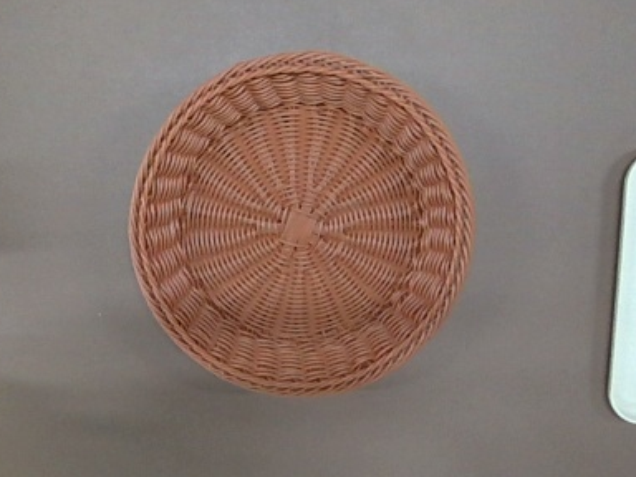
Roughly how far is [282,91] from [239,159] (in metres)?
0.07

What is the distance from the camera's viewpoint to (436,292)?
56.4cm

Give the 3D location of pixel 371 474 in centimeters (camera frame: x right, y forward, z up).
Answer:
(5.4, 63.5, -23.9)

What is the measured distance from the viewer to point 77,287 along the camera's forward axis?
599 millimetres

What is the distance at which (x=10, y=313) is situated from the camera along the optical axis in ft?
1.97

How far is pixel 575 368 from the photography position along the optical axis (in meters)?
0.63

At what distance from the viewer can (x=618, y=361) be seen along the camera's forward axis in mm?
630

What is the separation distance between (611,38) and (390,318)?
1.023 feet

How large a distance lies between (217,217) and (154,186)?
6.8 cm

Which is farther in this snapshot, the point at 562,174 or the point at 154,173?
the point at 562,174

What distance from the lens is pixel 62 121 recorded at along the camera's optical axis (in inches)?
22.91

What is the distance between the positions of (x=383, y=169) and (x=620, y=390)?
31.8cm

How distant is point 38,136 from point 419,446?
47.1 centimetres

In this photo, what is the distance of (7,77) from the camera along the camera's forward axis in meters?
0.57

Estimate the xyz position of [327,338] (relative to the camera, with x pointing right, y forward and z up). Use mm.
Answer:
(8, 596, -94)

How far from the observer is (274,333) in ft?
1.96

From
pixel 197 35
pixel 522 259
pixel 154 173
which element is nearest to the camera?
pixel 154 173

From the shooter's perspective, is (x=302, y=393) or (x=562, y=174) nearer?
(x=302, y=393)

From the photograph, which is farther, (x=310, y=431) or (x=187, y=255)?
(x=310, y=431)

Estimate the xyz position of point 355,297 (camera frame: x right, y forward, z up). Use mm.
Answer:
(34, 597, -55)

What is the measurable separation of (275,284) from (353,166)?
0.418 feet

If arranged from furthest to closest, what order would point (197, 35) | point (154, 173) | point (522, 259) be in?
point (522, 259) → point (197, 35) → point (154, 173)

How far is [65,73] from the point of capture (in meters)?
0.58
